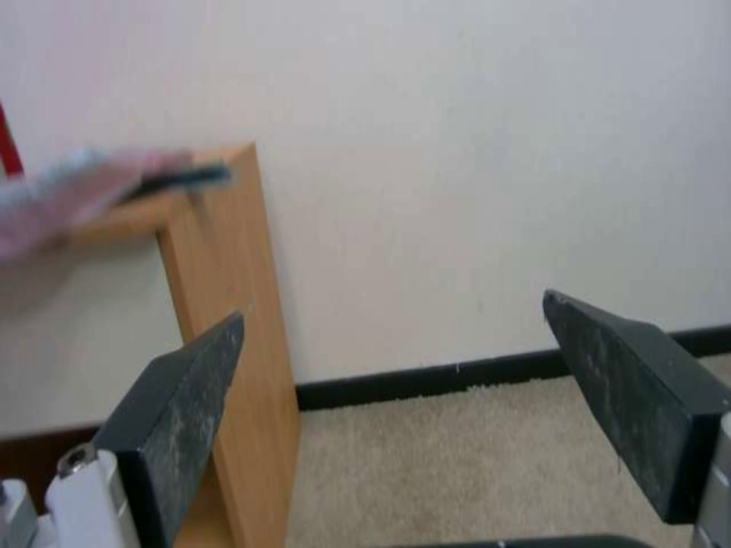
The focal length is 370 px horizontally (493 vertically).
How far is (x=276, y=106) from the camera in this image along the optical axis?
644 mm

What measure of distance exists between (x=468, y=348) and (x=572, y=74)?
436 mm

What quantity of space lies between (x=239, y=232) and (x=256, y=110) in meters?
0.216

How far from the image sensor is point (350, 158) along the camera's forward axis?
67.5cm

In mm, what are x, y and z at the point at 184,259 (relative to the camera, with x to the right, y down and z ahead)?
(-175, -11, 355)

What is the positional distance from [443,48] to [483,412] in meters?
0.542

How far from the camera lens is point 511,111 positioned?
663mm

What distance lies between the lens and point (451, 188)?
70.0 centimetres

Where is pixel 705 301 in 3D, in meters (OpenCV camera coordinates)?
(0.726, 0.041, 0.795)

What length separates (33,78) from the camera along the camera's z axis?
61.3 centimetres

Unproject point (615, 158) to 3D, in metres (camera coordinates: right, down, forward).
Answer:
(0.467, -0.165, 0.696)

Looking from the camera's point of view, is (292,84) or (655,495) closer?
(655,495)

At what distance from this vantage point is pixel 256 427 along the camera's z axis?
51.5 cm

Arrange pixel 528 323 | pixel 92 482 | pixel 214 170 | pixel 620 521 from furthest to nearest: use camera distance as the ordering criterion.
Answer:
pixel 528 323
pixel 620 521
pixel 214 170
pixel 92 482

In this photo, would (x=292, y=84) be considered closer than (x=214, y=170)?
No

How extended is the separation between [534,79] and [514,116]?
0.054m

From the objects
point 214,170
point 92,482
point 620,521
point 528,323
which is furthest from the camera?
point 528,323

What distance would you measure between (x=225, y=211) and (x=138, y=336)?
156 millimetres

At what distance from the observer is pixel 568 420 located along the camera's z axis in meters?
0.742

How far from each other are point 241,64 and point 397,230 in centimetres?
35.1

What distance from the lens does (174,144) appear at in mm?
652

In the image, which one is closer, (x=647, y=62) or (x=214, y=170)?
(x=214, y=170)

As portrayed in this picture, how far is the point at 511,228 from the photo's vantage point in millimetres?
729
